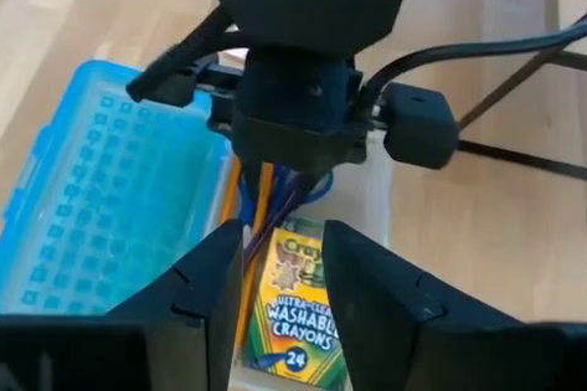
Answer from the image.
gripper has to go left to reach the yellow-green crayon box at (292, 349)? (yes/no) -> no
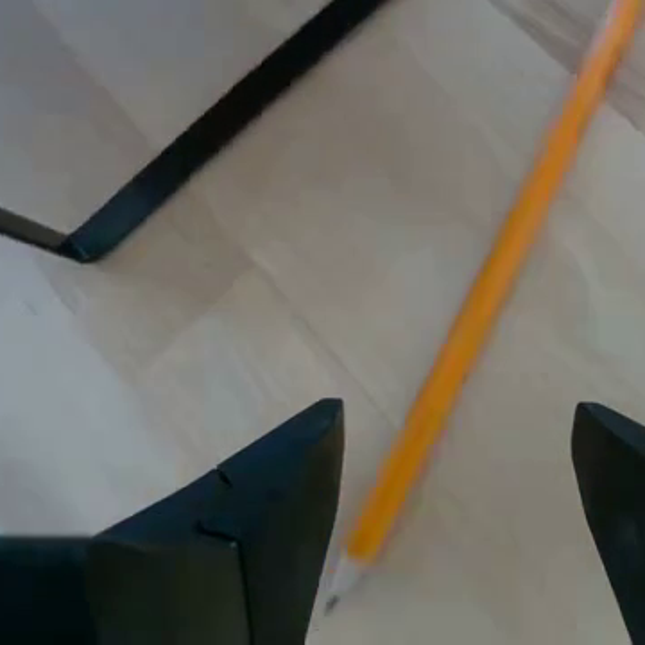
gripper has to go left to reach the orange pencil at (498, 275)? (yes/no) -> no
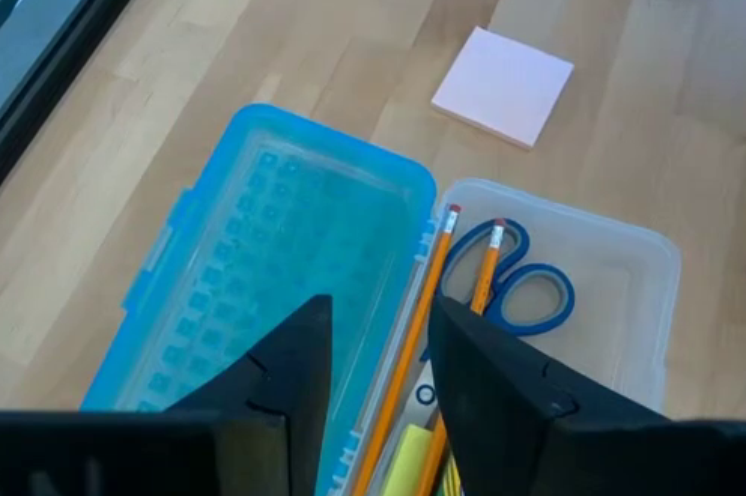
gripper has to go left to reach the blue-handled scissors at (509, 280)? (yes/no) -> no
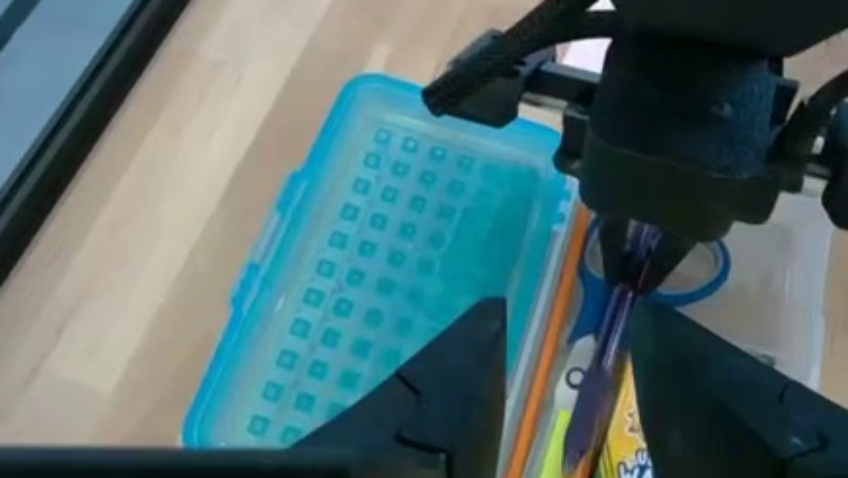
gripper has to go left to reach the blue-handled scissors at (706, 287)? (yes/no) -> no
